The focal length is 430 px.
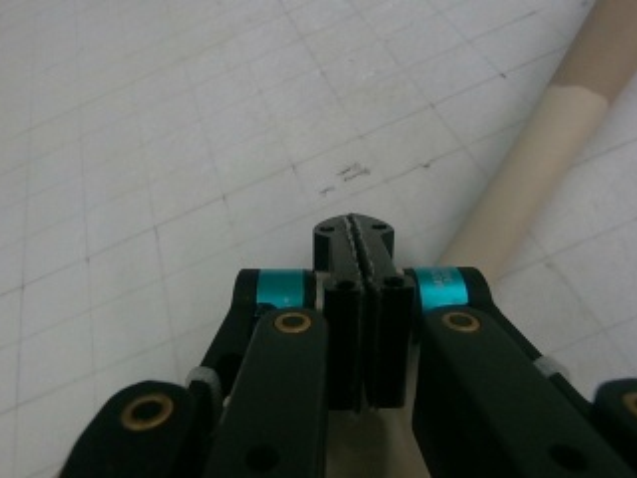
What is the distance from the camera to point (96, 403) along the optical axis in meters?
0.110

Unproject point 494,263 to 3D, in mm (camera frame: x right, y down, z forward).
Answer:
(39, 5, 97)

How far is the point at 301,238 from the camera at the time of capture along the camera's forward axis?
0.391ft

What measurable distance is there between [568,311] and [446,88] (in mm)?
75

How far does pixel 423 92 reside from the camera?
135 millimetres

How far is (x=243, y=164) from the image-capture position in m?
0.139

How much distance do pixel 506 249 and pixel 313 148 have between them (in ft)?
0.211

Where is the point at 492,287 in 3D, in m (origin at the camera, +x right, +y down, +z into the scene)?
(0.039, 0.011, 0.097)

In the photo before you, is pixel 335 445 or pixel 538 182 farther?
pixel 538 182

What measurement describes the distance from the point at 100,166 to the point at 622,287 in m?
0.162

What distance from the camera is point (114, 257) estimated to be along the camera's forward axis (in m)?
0.132

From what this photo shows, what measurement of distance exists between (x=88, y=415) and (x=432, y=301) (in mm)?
93

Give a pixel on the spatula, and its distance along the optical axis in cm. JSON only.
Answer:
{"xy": [570, 120], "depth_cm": 11.0}

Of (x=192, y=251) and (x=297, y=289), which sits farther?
(x=192, y=251)

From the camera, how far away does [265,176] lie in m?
0.134

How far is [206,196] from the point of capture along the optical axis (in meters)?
0.136

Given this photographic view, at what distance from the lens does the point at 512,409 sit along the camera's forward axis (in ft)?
0.169

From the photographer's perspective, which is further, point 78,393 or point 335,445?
point 78,393
